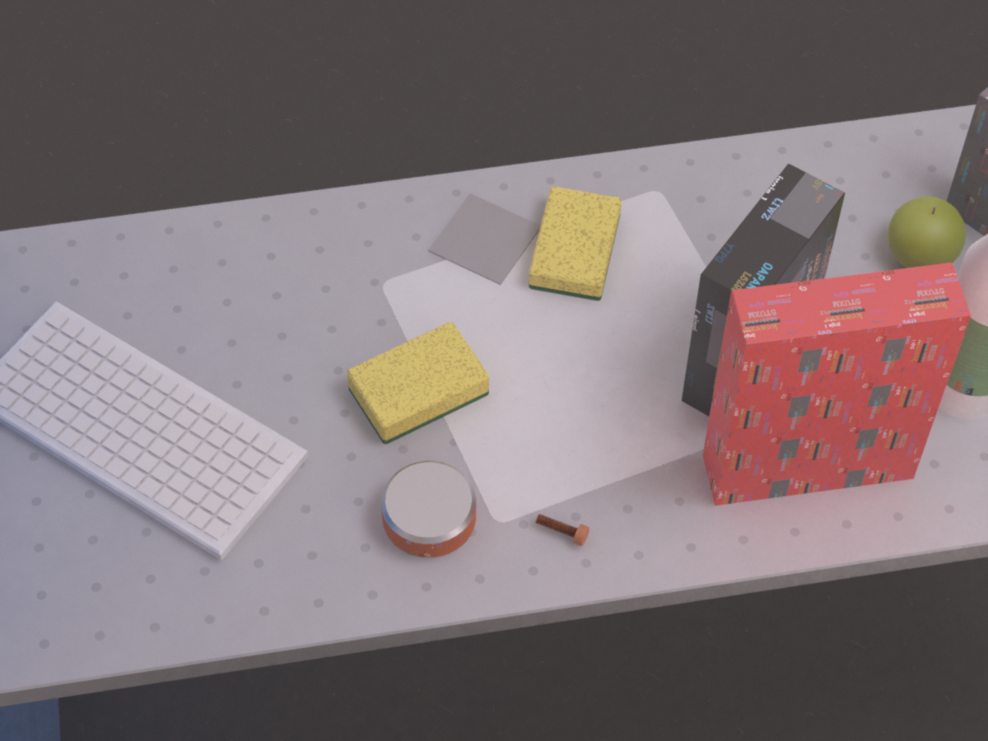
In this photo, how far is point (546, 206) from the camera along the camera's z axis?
2024mm

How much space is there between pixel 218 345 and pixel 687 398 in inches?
17.65

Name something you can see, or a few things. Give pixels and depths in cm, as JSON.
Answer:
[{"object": "sponge", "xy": [418, 382], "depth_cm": 190.2}, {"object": "box", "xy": [831, 381], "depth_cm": 171.7}]

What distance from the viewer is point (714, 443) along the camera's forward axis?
183.4 cm

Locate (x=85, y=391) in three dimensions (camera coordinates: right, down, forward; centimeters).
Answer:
(-38.1, 2.0, 191.7)

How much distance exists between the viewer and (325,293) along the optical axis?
1997 mm

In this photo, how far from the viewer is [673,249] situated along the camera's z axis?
202.7 cm

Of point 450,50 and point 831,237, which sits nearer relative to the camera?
point 831,237

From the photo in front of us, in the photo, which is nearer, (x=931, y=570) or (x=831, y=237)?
(x=831, y=237)

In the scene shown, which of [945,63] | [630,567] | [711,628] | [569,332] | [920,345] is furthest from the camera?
[945,63]

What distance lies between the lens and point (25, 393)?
191.2 centimetres

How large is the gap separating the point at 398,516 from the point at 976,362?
0.54 meters

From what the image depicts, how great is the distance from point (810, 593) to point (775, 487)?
2.224ft

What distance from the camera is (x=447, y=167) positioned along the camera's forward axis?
286.1cm

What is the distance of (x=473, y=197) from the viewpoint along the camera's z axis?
6.755ft

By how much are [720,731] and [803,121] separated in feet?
3.09

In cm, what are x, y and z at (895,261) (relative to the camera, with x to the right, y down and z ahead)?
(39.5, -10.7, 202.1)

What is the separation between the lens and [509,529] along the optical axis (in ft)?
6.08
